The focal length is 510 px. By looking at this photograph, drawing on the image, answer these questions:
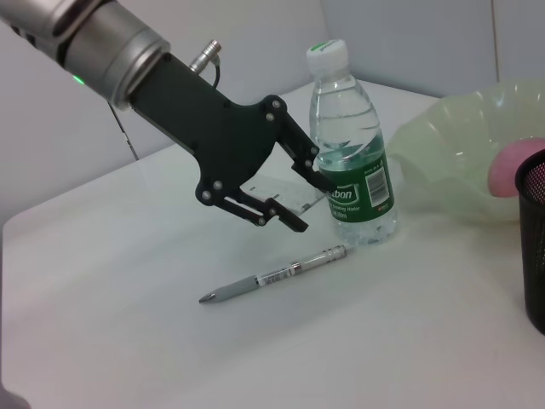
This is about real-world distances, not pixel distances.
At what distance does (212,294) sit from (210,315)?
21 millimetres

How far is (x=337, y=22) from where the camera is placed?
2.841 feet

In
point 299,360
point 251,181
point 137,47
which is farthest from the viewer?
point 251,181

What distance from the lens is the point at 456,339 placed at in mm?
352

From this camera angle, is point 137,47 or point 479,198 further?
point 479,198

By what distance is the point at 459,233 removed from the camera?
44.9 centimetres

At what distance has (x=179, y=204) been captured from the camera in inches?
25.81

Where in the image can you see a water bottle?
(349, 150)

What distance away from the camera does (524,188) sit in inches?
11.87

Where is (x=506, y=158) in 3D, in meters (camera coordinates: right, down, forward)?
(0.187, -0.039, 0.426)

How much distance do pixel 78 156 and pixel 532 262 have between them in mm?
673

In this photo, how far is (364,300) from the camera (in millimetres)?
410

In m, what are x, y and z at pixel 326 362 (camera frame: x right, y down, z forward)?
(0.034, 0.111, 0.366)

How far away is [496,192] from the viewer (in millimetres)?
437

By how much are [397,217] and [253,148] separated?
0.193 m

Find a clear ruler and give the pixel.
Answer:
(277, 192)

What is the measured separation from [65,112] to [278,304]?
0.504 meters

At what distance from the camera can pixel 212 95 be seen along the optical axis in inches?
12.84

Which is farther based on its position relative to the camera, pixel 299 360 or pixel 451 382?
pixel 299 360
